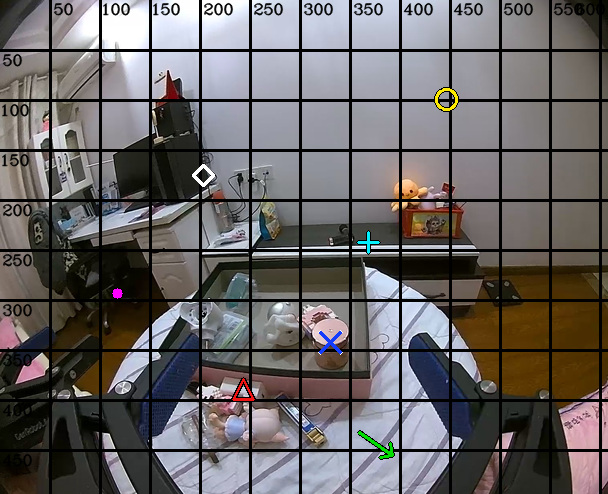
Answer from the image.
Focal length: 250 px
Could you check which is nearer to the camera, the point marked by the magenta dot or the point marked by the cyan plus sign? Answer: The point marked by the cyan plus sign
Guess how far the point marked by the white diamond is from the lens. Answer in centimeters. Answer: ~139.9 cm
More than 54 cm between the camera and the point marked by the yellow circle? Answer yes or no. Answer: Yes
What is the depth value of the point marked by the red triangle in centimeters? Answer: ~24.6 cm
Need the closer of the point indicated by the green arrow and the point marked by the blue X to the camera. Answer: The point indicated by the green arrow
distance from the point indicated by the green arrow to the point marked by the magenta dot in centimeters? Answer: ~215.1 cm
